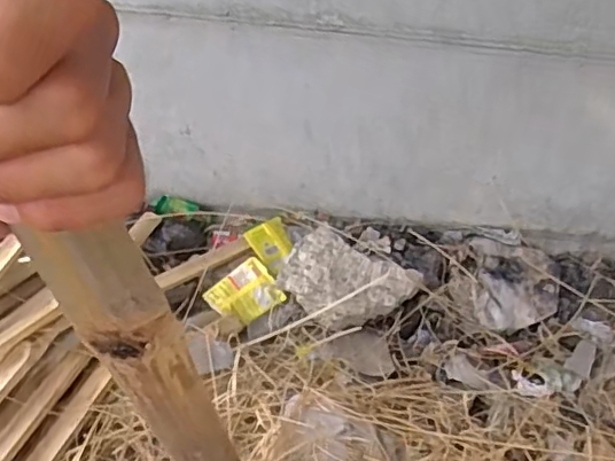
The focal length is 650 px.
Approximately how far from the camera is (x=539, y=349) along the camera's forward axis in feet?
3.767

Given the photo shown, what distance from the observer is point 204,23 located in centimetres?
104.4

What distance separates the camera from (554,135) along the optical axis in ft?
3.835

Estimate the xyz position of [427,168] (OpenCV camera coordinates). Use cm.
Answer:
(22.3, -11.6, 121.3)

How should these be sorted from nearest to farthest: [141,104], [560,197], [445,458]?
[445,458], [141,104], [560,197]

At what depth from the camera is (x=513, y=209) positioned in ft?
4.133

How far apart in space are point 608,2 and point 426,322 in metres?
0.595

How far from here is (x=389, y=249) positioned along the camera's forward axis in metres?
1.251

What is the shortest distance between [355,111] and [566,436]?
62.3cm

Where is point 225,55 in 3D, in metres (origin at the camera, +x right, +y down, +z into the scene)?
(-0.137, -0.291, 1.084)

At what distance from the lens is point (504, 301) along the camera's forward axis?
120.0 centimetres

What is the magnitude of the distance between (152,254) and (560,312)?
0.767 m

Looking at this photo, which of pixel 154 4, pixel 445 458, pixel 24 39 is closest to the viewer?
pixel 24 39

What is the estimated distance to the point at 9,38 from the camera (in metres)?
0.146

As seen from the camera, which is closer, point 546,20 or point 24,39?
point 24,39

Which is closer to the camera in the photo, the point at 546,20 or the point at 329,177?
the point at 546,20

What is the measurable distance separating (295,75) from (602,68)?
0.513m

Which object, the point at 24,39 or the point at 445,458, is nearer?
the point at 24,39

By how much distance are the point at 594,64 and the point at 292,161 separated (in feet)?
1.766

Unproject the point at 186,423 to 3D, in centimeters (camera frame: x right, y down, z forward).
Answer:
(-6.1, 9.7, 32.6)

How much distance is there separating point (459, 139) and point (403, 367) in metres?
0.416

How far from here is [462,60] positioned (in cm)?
107.5

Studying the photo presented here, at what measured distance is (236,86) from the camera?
1.123 m
